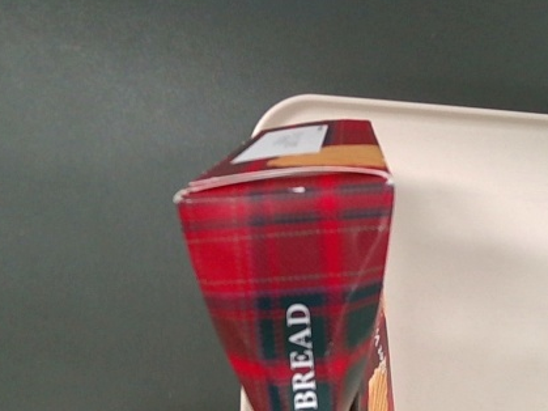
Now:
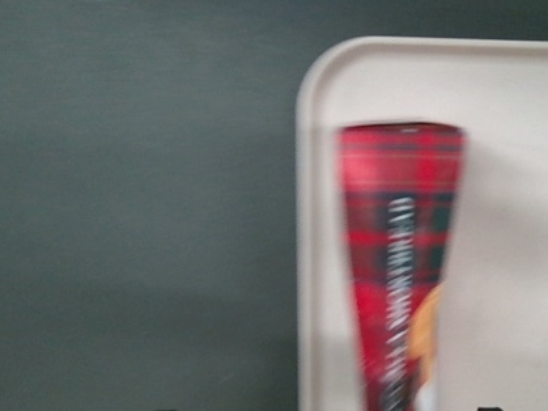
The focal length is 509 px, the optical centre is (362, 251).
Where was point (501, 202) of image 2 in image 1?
[423, 240]
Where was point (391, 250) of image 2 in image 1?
moved
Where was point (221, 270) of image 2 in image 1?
[170, 293]
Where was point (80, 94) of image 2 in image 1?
[45, 129]
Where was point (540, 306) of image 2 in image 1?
[457, 333]
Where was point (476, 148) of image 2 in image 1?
[402, 193]
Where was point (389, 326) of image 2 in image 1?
moved
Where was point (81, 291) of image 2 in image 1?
[33, 310]
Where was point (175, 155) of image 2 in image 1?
[132, 187]
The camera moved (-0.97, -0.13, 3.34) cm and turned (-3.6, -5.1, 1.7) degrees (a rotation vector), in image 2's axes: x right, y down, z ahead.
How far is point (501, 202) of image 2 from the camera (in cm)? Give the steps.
Same point in image 1: (423, 240)
Lens distortion: small
Corrected for the turn = (423, 240) rotated by (3.6, 5.1, -1.7) degrees = (469, 205)
Shift in x = 469 − 501 = -32 px
Pixels from centre = 469 − 362 = 107 px
Depth = (focal length × move right − pixels from centre × move ahead) / shift = (509 × (-0.97) − 107 × 3.34) / (-32) = (-493.73 − 357.38) / (-32) = -851.11 / (-32) = 26.6 cm
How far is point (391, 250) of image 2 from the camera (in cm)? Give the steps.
Same point in image 1: it moved, so can't triangulate
Estimated depth ≈ 16.3 cm
